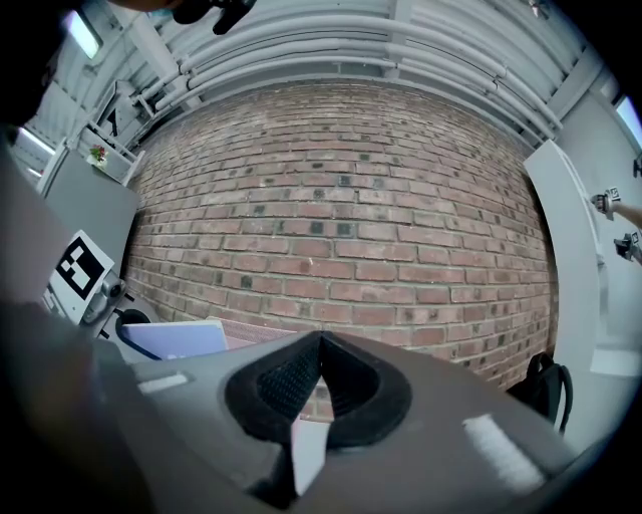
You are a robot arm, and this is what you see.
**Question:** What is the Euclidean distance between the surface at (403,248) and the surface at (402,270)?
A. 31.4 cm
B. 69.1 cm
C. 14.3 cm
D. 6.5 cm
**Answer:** D

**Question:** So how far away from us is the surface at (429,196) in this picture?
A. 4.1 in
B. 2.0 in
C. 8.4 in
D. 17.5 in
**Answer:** D

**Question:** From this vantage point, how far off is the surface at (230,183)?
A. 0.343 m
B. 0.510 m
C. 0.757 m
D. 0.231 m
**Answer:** B

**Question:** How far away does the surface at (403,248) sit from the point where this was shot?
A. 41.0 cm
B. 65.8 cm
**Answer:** A

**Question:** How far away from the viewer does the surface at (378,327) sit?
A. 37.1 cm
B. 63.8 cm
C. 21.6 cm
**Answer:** A

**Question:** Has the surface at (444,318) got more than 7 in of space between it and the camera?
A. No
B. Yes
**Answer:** B

